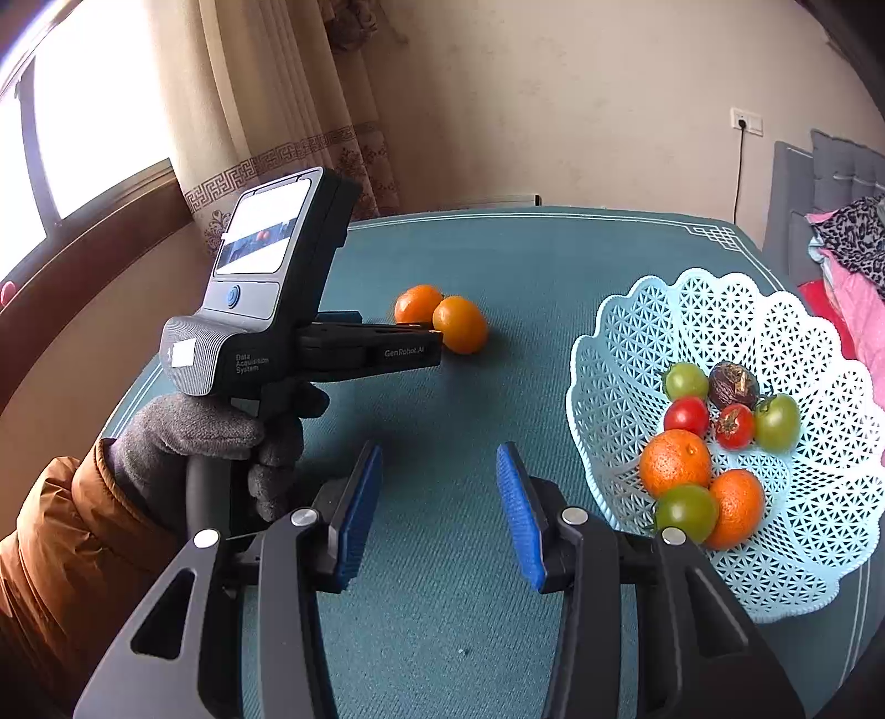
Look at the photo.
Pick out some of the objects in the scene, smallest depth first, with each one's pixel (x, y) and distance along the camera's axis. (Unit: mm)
1. green tomato: [692, 509]; 97 mm
2. orange fruit: [671, 458]; 123 mm
3. red tomato: [691, 413]; 141 mm
4. green tomato: [683, 379]; 160 mm

